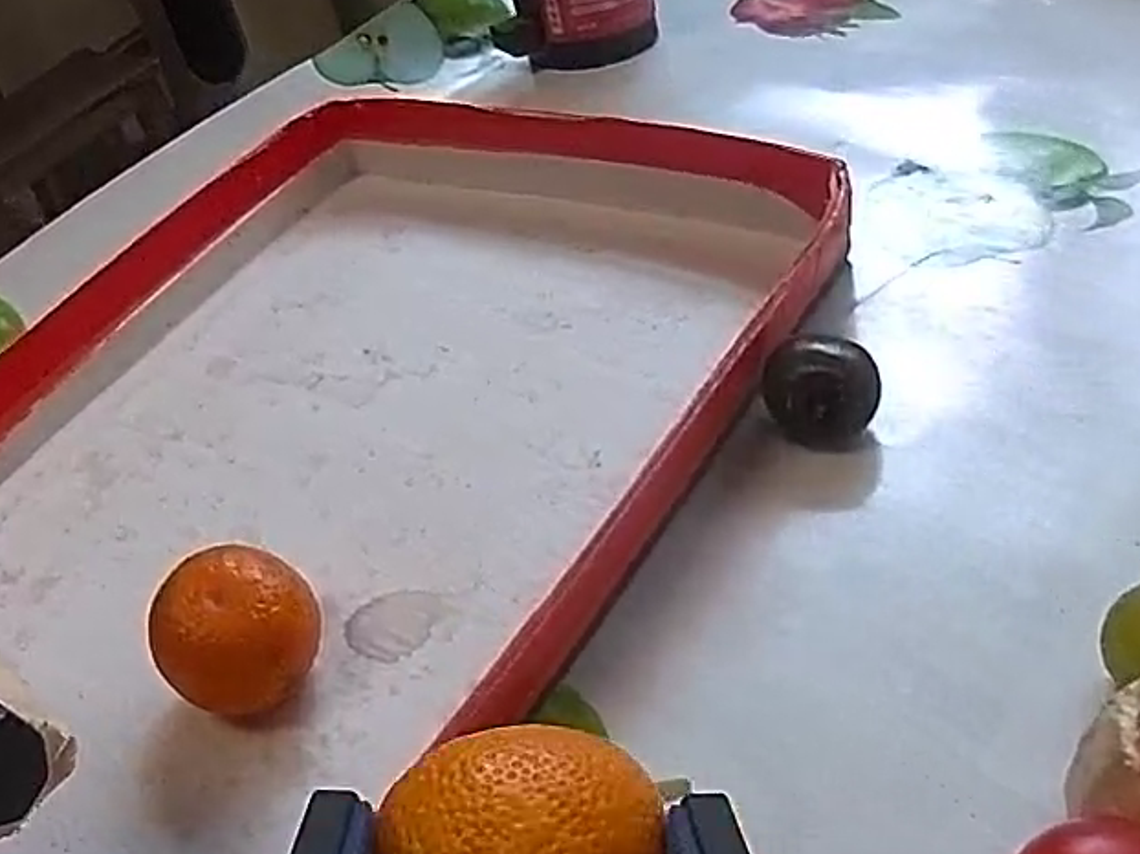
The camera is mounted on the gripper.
### Given a maximum jaw aperture of 1.4 cm, is the dark plum too wide to be grasped between the jaws?
(a) No
(b) Yes
b

### hey, quick one: which side does the dark plum need to scoot toward to be centred horizontally in the picture?
(a) left
(b) right
a

